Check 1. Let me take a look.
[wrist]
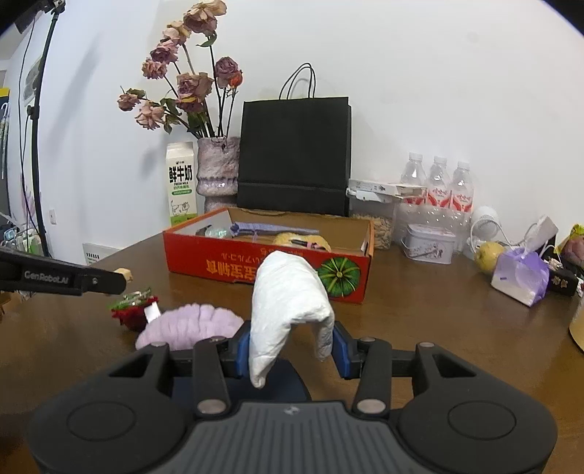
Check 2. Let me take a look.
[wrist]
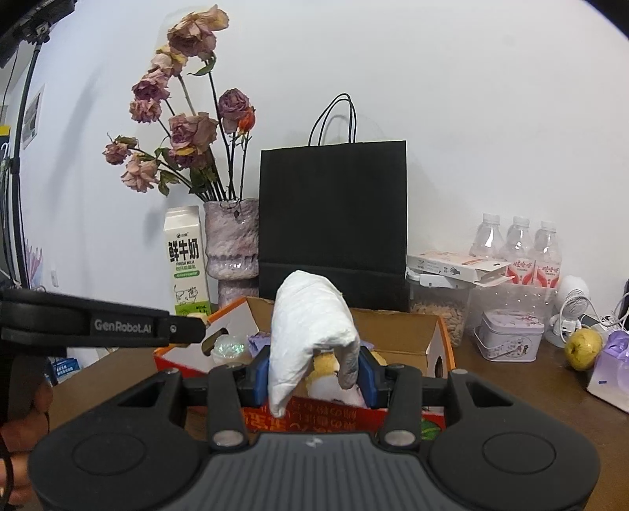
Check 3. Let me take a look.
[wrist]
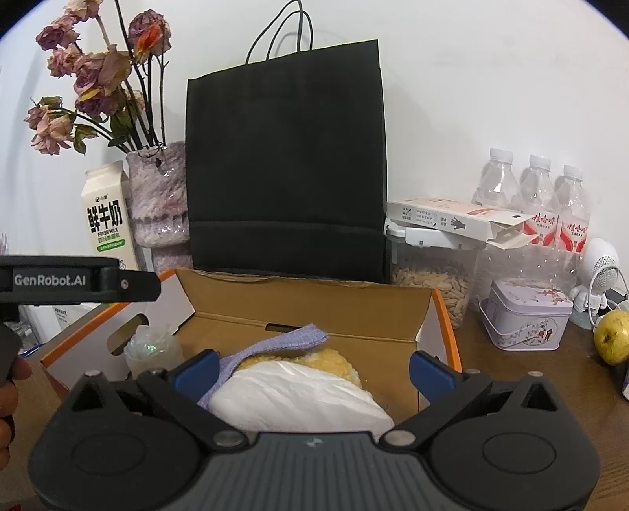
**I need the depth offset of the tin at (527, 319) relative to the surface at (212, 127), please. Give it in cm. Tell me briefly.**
About -4.2 centimetres.

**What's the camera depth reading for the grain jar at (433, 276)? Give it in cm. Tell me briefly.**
Roughly 31.2 centimetres from the viewpoint.

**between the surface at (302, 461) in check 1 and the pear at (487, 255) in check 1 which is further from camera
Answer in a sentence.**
The pear at (487, 255) in check 1, it's more distant.

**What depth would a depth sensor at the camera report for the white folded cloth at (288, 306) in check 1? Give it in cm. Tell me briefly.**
11.6 centimetres from the camera.

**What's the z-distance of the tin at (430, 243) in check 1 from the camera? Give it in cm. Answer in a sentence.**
It's roughly 50.1 centimetres from the lens.

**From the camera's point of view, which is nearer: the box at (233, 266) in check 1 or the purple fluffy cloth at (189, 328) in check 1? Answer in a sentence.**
The purple fluffy cloth is nearer.

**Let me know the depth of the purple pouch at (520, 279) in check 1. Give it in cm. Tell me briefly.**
Close to 34.8 centimetres.

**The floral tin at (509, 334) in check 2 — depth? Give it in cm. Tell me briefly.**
Somewhere near 37.1 centimetres.

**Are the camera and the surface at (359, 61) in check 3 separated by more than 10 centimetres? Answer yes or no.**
yes

